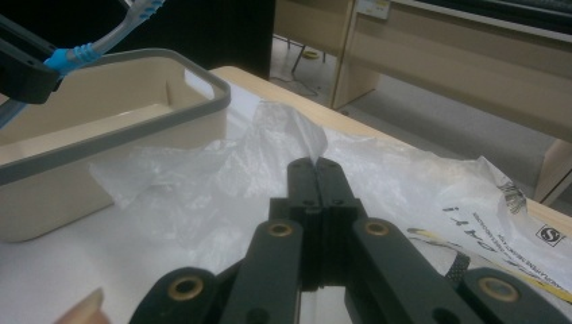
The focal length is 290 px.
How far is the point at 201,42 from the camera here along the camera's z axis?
1.156 meters

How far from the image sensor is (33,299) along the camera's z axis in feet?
0.761

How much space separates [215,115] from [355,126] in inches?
10.59

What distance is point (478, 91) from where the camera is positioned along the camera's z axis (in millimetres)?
1363

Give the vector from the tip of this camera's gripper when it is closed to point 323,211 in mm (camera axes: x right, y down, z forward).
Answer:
(1, 7, -34)

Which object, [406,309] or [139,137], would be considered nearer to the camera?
[406,309]

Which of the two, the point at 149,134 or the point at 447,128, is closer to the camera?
the point at 149,134

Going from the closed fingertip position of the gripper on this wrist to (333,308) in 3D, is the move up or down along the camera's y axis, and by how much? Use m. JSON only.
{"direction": "down", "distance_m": 0.114}

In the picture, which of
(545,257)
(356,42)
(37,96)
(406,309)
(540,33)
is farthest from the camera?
(356,42)

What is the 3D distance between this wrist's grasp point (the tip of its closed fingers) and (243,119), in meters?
0.375

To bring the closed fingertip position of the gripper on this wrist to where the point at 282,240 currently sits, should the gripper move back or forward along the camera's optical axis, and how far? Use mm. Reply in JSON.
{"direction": "back", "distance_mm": 48}

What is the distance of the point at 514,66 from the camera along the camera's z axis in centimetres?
123.2

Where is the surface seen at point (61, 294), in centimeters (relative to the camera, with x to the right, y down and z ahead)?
(-18.2, 10.8, 23.6)

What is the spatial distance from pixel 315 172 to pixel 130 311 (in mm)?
216

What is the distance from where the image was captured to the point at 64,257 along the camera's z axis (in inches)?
10.26

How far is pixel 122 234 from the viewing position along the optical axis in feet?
0.934

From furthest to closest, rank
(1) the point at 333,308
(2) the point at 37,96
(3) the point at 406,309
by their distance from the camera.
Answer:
1. (1) the point at 333,308
2. (2) the point at 37,96
3. (3) the point at 406,309

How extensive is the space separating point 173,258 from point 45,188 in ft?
0.405

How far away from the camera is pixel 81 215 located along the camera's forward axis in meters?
0.291

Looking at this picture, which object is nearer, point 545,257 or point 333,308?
point 333,308

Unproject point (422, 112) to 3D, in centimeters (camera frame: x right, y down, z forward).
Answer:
(96.4, -34.7, 205.5)

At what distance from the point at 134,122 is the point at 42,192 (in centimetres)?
20.8

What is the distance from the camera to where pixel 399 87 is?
235.3cm

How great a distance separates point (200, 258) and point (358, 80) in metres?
1.924

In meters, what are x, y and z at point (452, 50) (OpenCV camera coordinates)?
(0.773, -0.517, 1.350)

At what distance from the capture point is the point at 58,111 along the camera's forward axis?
395mm

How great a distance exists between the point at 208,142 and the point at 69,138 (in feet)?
0.664
